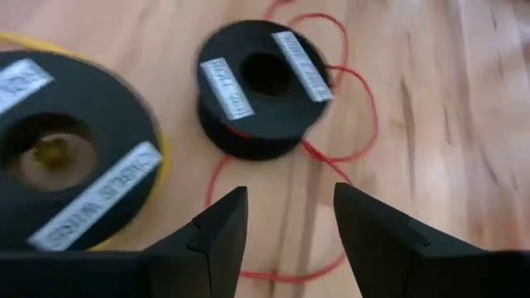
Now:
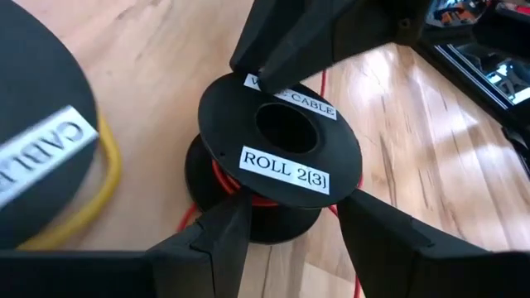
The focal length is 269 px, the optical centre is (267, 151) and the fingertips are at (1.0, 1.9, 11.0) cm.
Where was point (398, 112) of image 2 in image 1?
[427, 46]
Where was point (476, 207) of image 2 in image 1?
[512, 134]
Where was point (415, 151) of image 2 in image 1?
[442, 86]
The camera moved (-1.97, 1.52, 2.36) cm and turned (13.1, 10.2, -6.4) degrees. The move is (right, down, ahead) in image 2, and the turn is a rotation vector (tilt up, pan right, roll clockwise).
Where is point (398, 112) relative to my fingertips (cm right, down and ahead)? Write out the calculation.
Same point in image 1: (427, 46)
Lens distortion: small
Corrected for the turn = (427, 46) rotated by (-13.1, -10.2, 6.4) degrees = (368, 131)
Shift in x = 368 − 398 = -30 px
Pixels from centre = 368 − 267 = 101 px
Depth = (focal length × move right − pixels from centre × move ahead) ÷ shift = (269 × (-1.97) − 101 × 2.36) ÷ (-30) = (-529.93 − 238.36) ÷ (-30) = -768.29 ÷ (-30) = 25.6 cm
Right of the camera ≈ 12.6 cm
Down from the camera ≈ -3.8 cm
From the fingertips = (right, down, depth) − fingertips = (12.6, -3.8, 25.6) − (1.0, 1.9, 11.0) = (11.6, -5.7, 14.6) cm
Is that point where the fingertips would close? no
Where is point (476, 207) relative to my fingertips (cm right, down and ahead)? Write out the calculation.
Same point in image 1: (512, 134)
Lens distortion: small
Corrected for the turn = (512, 134) rotated by (-13.1, -10.2, 6.4) degrees = (437, 216)
Shift in x = 437 − 476 = -39 px
Pixels from centre = 437 − 267 = 170 px
Depth = (focal length × move right − pixels from centre × move ahead) ÷ shift = (269 × (-1.97) − 170 × 2.36) ÷ (-39) = (-529.93 − 401.2) ÷ (-39) = -931.13 ÷ (-39) = 23.9 cm
Right of the camera ≈ 18.9 cm
Down from the camera ≈ 5.0 cm
From the fingertips = (right, down, depth) − fingertips = (18.9, 5.0, 23.9) − (1.0, 1.9, 11.0) = (17.9, 3.1, 12.9) cm
Is that point where the fingertips would close? no
